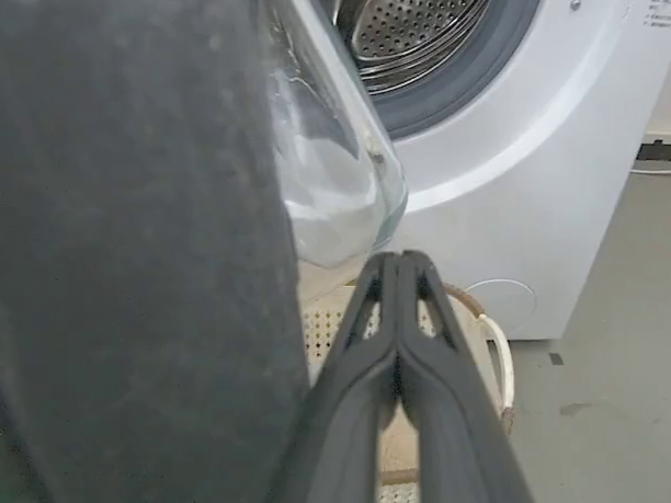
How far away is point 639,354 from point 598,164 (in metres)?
0.35

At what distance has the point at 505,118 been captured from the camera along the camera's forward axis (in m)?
0.51

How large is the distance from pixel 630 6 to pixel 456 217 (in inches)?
10.14

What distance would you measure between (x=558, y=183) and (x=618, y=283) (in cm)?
39.3

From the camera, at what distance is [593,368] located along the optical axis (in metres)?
0.70

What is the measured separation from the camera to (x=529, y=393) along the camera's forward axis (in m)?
0.67

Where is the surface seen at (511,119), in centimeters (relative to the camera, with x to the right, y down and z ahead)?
(17.2, -13.0, 50.8)

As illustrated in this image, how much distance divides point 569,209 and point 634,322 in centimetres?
32.4

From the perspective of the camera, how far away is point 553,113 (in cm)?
49.4

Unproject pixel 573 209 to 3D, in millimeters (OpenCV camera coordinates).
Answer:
(258, -45, 555)

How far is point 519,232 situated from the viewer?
1.896 ft

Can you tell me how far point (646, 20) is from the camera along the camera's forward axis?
0.42 m

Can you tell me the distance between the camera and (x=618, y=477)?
0.58 metres

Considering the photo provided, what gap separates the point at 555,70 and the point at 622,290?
0.48 metres

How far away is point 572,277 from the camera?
62.3cm

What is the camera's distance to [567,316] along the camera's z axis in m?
0.67

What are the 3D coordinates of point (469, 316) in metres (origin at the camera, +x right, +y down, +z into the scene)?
(0.144, 0.071, 0.571)
